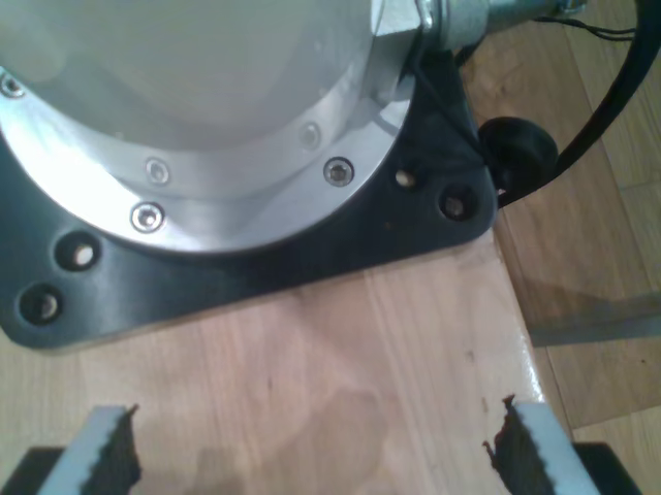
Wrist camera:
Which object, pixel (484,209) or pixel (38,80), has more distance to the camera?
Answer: pixel (484,209)
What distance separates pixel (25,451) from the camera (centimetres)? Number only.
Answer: 17.3
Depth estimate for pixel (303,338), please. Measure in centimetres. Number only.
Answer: 18.3
